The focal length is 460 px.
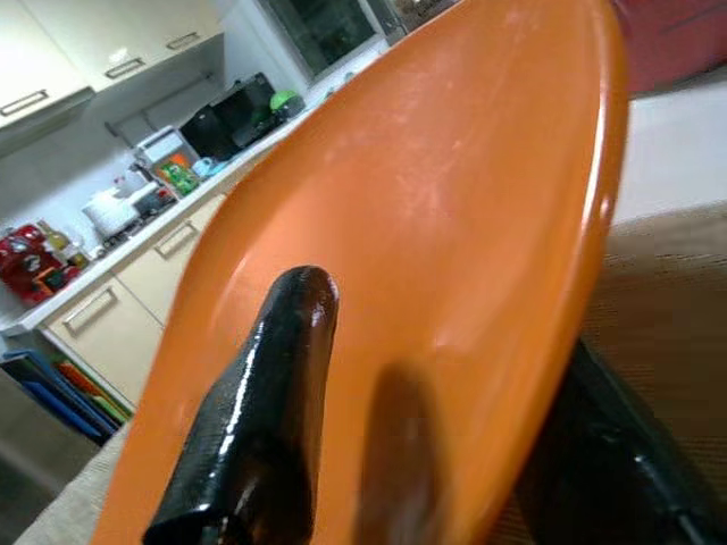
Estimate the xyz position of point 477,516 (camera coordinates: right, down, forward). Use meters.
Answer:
(0.015, 0.033, 0.061)

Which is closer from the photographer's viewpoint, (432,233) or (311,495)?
(311,495)

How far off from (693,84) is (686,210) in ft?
0.364

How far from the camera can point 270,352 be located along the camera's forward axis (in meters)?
0.068

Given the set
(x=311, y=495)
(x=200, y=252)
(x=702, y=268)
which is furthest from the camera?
(x=200, y=252)

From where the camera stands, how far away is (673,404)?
3.69 inches

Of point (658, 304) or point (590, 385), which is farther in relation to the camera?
point (658, 304)

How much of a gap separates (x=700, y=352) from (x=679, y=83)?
0.571ft

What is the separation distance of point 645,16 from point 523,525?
0.725ft

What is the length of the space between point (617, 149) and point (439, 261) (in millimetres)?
58

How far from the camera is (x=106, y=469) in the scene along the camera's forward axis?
0.218 meters

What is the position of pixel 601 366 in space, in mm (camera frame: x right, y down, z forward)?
(36, 15, 68)

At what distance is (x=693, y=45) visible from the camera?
0.201 m

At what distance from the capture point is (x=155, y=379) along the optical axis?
0.225 meters

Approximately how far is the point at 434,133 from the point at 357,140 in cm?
5.5

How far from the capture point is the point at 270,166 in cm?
23.9

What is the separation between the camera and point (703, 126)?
17.5 cm

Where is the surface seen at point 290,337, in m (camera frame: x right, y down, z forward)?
(-0.011, 0.011, 0.071)

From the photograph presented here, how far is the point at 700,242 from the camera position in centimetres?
12.3

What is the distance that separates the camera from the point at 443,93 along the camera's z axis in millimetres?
149

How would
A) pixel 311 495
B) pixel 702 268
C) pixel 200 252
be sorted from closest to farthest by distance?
1. pixel 311 495
2. pixel 702 268
3. pixel 200 252

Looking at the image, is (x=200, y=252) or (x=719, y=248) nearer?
(x=719, y=248)

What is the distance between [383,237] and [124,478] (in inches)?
6.34
